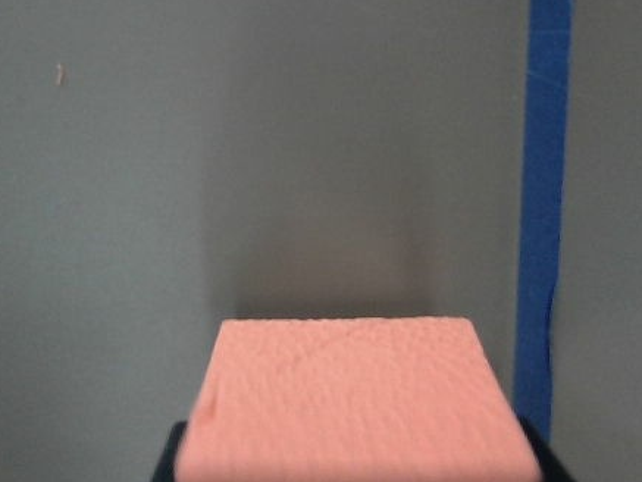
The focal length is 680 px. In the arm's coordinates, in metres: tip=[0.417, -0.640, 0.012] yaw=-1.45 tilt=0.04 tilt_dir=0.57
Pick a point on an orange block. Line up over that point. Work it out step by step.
Orange block: at (345, 438)
Going straight down, the gripper lands at: (346, 431)
Offset right in the image ≈ -0.002 m
Offset up in the image ≈ 0.019 m
Image right, in the arm's axes = (cos(yaw), sin(yaw)) = (cos(-1.45), sin(-1.45)) = (0.121, -0.993)
Image up, in the arm's axes = (-sin(yaw), cos(yaw)) = (0.993, 0.121)
Move = offset right * image right + offset up * image up = -0.002 * (0.121, -0.993) + 0.019 * (0.993, 0.121) = (0.019, 0.004) m
Goal = tip + move = (0.417, -0.640) + (0.019, 0.004) = (0.436, -0.636) m
Length of the move = sqrt(0.019^2 + 0.004^2) = 0.019 m
Lined up before the move (within 0.02 m)? 0.019 < 0.02, so yes
